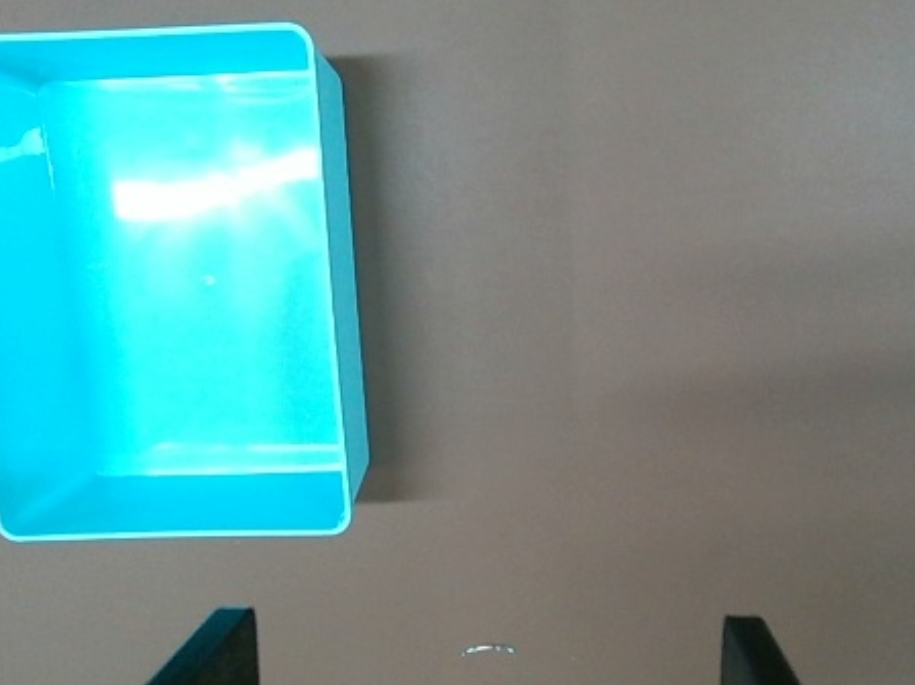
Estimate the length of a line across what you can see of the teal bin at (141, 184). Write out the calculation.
True span ≈ 32.5 cm
Opposite edges: (125, 31), (162, 535)
Apparent span = √((162 − 125)² + (535 − 31)²) = 505 px
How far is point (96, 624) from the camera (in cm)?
64.9
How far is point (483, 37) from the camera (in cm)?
55.8
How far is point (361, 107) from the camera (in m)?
0.568
